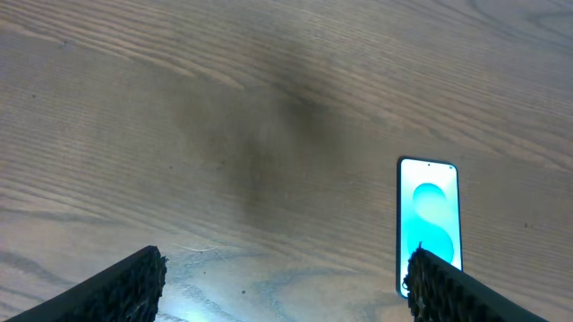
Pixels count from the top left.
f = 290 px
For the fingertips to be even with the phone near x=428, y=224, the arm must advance 7.9 inches.
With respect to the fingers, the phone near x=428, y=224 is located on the right.
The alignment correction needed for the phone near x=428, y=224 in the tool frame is 6.4 inches to the right and 5.7 inches down.
